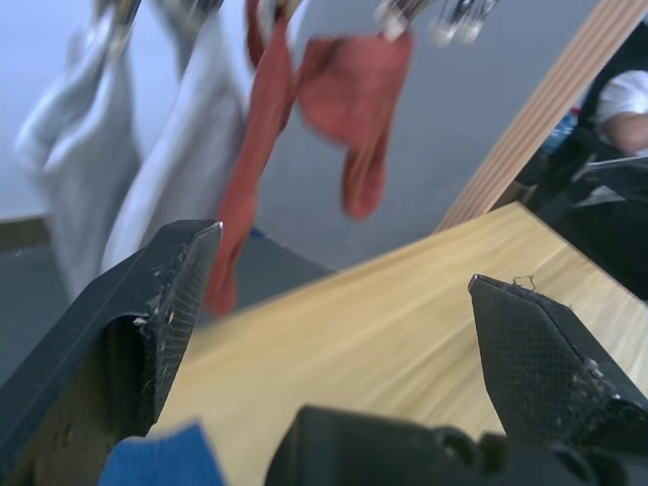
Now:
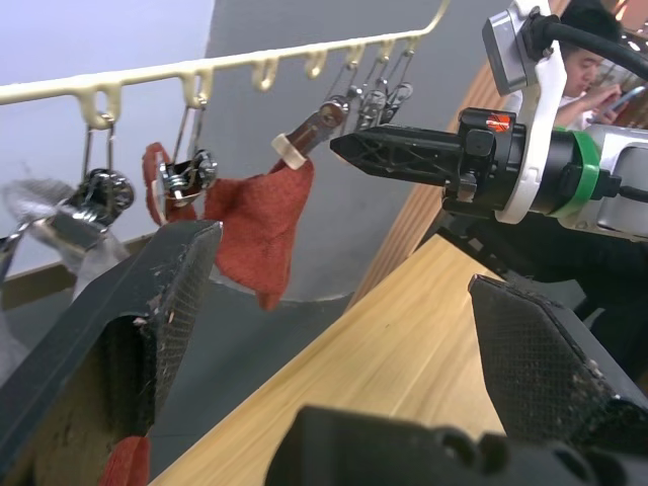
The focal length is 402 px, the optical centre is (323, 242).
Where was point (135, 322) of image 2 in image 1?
on the gripper
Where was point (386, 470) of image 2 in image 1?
on the gripper
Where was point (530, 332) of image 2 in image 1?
on the gripper
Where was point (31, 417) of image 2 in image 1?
on the gripper
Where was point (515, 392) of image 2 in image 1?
on the gripper
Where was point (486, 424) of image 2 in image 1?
hidden
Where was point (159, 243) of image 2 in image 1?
on the gripper
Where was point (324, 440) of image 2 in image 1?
on the gripper
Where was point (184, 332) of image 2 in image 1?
on the gripper
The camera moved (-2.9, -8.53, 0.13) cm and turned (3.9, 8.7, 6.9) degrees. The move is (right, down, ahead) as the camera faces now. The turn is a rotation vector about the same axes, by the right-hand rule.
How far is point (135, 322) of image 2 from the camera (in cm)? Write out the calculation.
Same point in image 1: it moves with the camera, so can't triangulate
Depth ~ 6.2 cm
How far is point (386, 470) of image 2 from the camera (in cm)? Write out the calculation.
Same point in image 1: it moves with the camera, so can't triangulate
Depth ~ 5.1 cm
